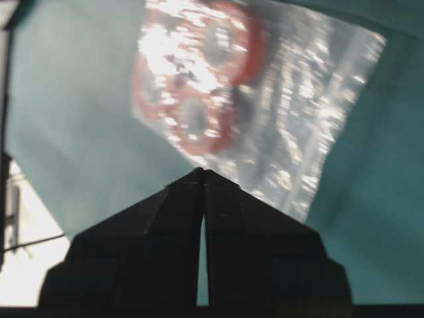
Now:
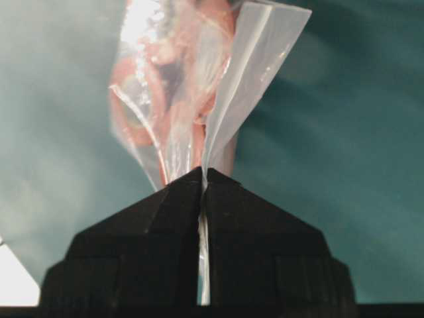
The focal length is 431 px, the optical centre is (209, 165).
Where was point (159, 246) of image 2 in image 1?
on the gripper
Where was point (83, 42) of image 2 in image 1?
[111, 47]
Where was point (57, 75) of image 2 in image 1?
[95, 77]
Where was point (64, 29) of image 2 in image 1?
[99, 40]
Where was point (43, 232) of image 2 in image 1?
[88, 212]
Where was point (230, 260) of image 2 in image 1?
on the gripper
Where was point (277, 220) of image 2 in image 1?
on the gripper
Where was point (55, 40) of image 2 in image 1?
[94, 49]
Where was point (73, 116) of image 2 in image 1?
[106, 107]
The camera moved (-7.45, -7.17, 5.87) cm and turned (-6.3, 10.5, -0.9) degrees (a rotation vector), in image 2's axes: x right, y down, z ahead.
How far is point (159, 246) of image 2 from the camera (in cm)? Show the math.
Match in image 1: it moves with the camera, so can't triangulate
Estimated depth ≈ 8.6 cm
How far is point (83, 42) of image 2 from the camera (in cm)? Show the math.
Match in image 1: (111, 47)
Lens distortion: small
With the camera's turn undone = (111, 47) rotated by (6.3, -10.5, 0.9) degrees = (20, -18)
Disparity in x = 20 − 83 = -63 px
Pixels from centre = 20 − 209 = -189 px
Depth = (focal length × move right − pixels from centre × move ahead) ÷ disparity = (431 × (-7.45) − (-189) × 5.87) ÷ (-63) = (-3210.95 − (-1109.43)) ÷ (-63) = -2101.52 ÷ (-63) = 33.4 cm
